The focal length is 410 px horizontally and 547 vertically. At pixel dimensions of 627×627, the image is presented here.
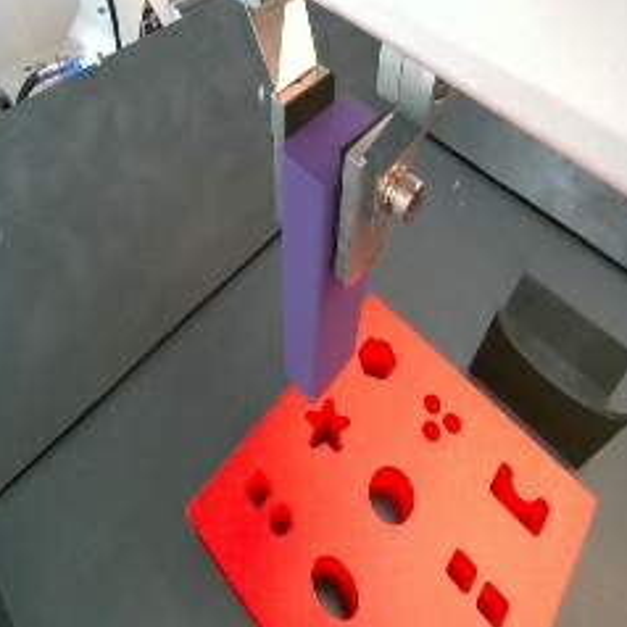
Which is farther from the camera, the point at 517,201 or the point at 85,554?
the point at 517,201

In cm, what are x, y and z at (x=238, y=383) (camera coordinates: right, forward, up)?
(-7.7, 41.9, -5.3)

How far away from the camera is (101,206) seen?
0.390 metres

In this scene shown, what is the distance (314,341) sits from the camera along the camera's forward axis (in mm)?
170

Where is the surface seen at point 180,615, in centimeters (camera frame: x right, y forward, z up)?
(-10.5, 32.1, -17.9)

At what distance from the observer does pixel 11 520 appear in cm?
34.6

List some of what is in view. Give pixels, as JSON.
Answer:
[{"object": "red block", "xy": [393, 515]}]

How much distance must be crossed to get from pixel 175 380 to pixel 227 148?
0.205m

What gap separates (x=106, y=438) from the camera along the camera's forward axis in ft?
1.261

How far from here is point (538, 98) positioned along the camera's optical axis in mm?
65

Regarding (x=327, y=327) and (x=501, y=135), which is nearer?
(x=327, y=327)

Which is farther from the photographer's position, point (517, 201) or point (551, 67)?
point (517, 201)

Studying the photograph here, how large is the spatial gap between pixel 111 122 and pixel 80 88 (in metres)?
0.034

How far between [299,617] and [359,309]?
18.7cm

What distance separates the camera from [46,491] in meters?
0.359

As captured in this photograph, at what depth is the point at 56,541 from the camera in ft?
1.116

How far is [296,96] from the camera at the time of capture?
12.9 cm

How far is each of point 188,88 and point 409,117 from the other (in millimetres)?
403
